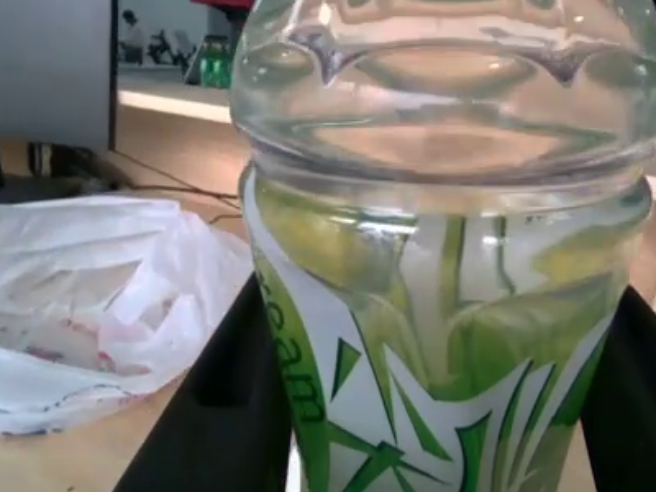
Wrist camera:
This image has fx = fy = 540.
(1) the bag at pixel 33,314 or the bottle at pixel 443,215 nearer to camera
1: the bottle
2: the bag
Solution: 1
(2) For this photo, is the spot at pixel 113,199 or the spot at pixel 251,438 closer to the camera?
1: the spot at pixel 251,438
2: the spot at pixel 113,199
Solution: 1
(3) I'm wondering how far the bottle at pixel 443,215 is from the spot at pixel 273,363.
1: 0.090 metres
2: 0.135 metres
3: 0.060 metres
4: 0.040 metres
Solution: 4
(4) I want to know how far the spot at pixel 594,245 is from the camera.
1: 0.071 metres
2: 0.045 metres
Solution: 1
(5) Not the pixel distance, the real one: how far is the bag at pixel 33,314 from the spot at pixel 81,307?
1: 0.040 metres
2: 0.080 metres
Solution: 1
